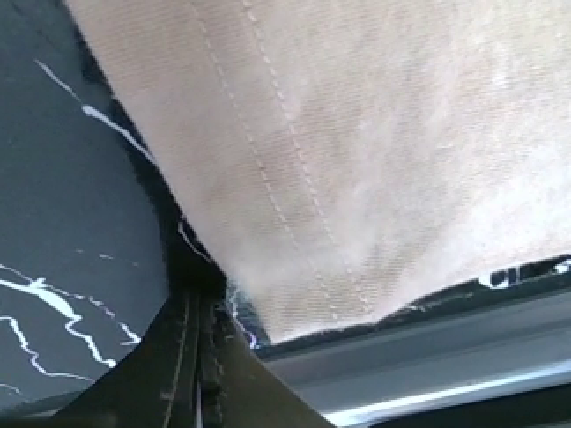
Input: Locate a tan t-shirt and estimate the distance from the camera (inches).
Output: (437, 60), 4.0 inches
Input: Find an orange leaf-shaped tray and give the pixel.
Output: I can't tell, because I don't see any orange leaf-shaped tray.
